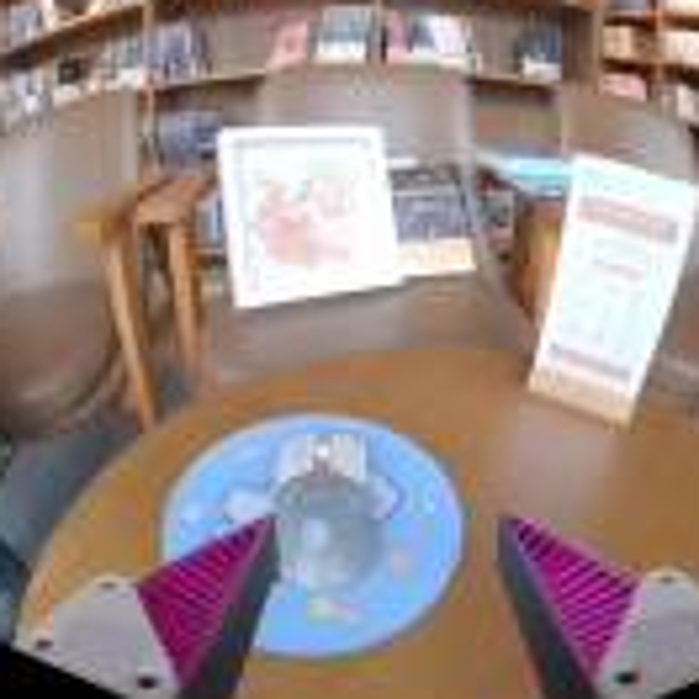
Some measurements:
Input: Q: distance between pixel (516, 60) and pixel (325, 431), in mm?
Output: Close to 2015 mm.
Input: For pixel (516, 60) and pixel (410, 352), which is farther from the camera?
Output: Pixel (516, 60) is the farther one.
Input: Depth to pixel (378, 172), please. (in mm)
Output: Approximately 767 mm.
Input: Pixel (293, 532) or pixel (187, 325): which one is nearer the camera?
Output: Looks like pixel (293, 532).
